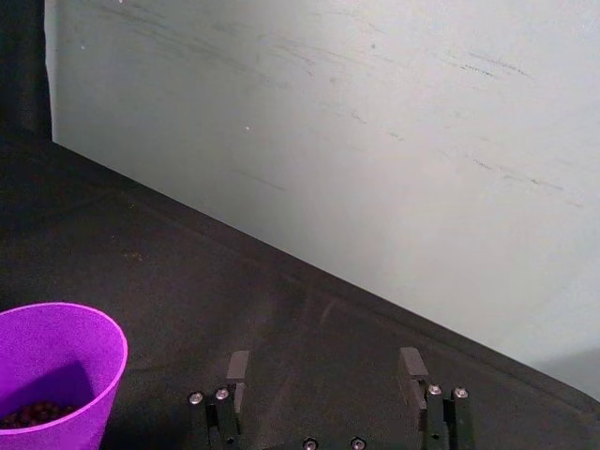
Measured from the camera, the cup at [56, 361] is 18.5cm away.
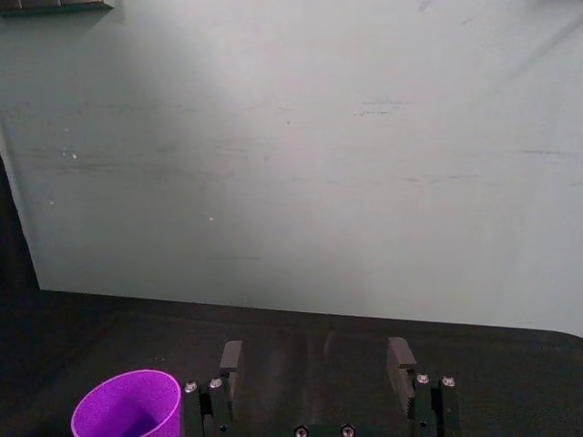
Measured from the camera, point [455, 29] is 62.0cm away.
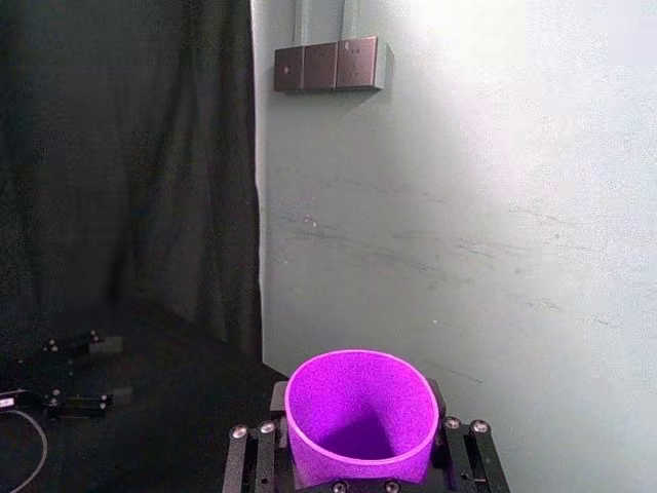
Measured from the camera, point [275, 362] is 111.6cm away.
